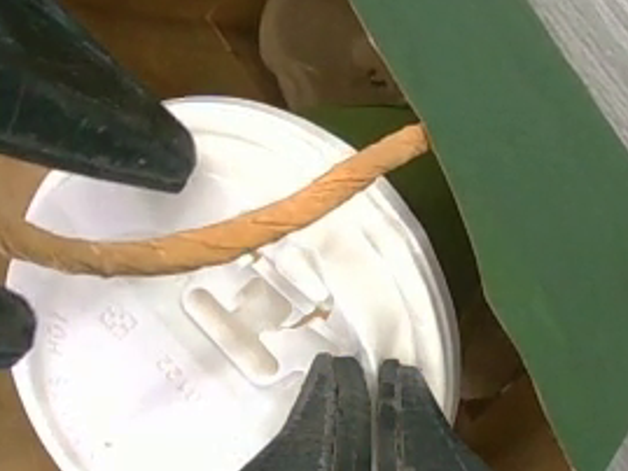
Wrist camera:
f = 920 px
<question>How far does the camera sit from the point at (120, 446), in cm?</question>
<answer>The point at (120, 446) sits about 17 centimetres away.</answer>
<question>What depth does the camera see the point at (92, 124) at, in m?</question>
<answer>0.12 metres.</answer>
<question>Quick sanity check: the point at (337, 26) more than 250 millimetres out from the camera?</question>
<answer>Yes.</answer>
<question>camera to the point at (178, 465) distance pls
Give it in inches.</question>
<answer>That's 7 inches.</answer>
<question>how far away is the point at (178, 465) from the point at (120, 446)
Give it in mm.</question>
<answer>Best guess: 13 millimetres.</answer>
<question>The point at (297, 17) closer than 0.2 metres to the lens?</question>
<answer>No.</answer>
